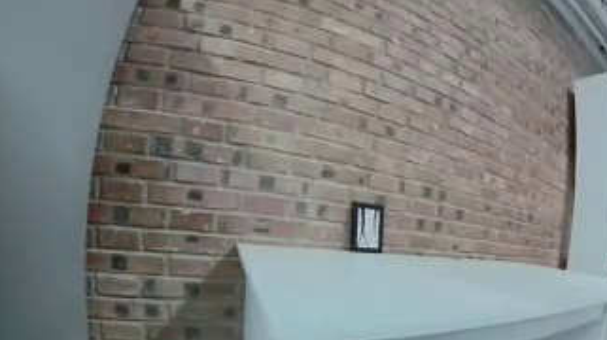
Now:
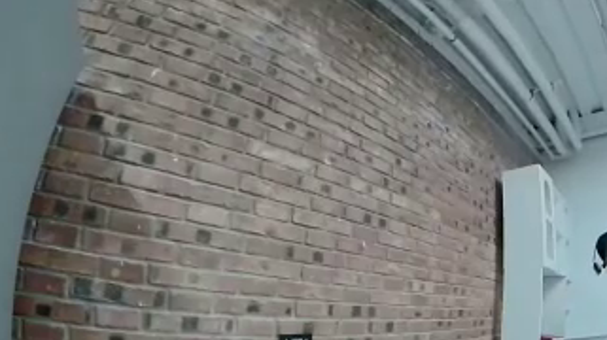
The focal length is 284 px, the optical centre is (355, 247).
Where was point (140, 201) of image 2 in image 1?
[219, 67]
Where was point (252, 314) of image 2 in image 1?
[327, 179]
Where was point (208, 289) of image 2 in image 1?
[285, 151]
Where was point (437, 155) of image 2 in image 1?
[507, 52]
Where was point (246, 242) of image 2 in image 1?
[321, 109]
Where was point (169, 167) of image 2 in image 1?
[245, 37]
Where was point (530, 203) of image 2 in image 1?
[604, 113]
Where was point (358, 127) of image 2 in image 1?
[425, 13]
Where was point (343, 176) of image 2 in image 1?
[412, 57]
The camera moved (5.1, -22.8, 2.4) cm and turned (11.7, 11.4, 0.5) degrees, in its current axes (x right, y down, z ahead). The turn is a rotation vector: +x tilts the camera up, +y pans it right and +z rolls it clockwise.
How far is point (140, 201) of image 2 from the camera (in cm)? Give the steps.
In image 1: (219, 67)
Lens distortion: too large to triangulate
Estimated depth ≈ 62.1 cm
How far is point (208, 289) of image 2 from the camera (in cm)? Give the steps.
In image 1: (285, 151)
Lens distortion: too large to triangulate
Estimated depth ≈ 72.1 cm
